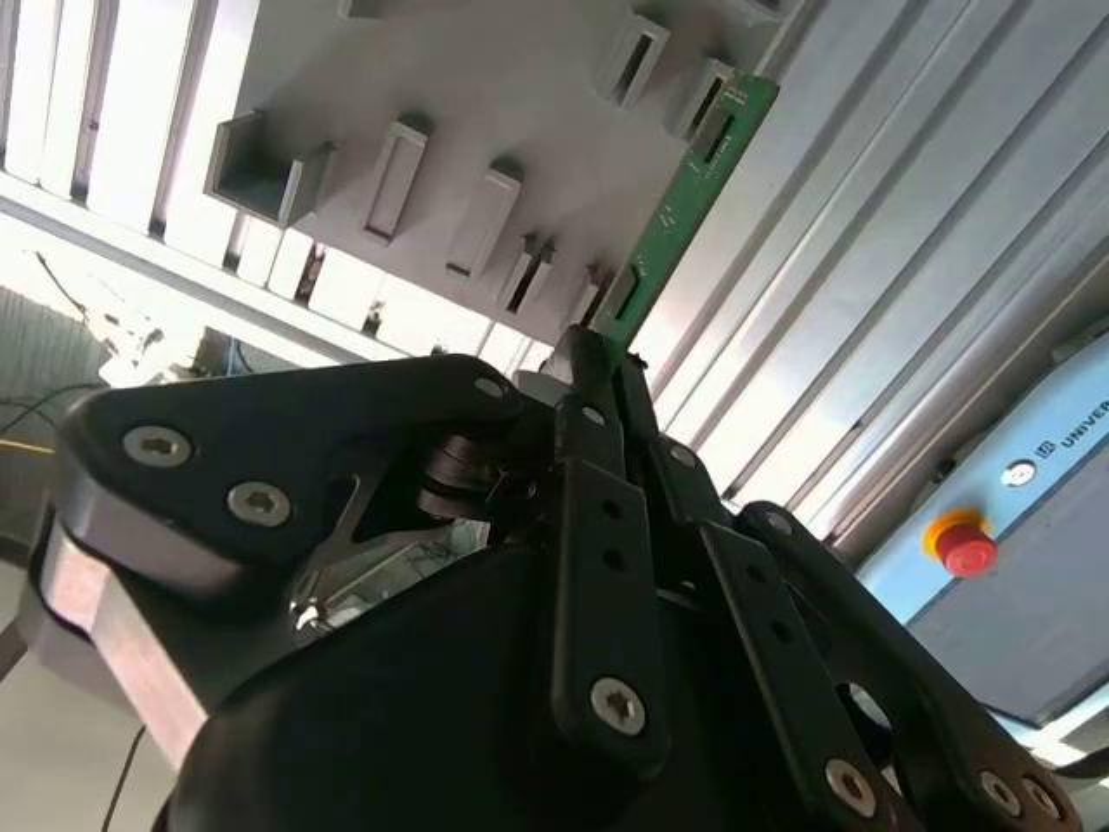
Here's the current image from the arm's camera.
- is the red stop button thinner than 1 cm across
(Y/N)
- N
- Estimate the camera's range to the red stop button.
- Approx. 37 cm
